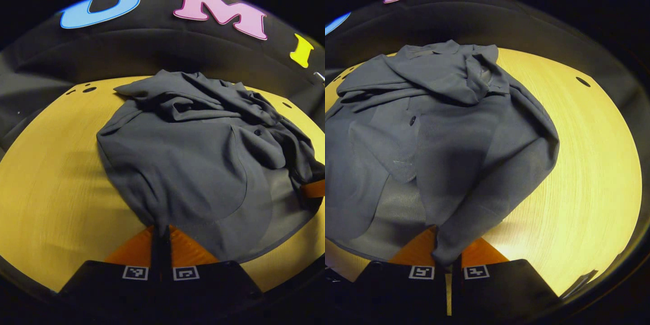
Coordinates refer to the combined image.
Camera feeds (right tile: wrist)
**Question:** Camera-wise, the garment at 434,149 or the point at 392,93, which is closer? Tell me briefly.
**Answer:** Closer: the garment at 434,149

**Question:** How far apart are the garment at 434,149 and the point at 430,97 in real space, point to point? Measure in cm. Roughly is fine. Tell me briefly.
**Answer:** Close to 11 centimetres.

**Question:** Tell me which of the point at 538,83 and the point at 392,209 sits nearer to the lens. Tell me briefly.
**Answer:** The point at 392,209 is closest.

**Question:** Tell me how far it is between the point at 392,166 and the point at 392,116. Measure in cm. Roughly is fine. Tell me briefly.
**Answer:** About 10 centimetres.

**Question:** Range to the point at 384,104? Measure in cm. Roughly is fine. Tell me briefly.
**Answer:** 18 centimetres or so.

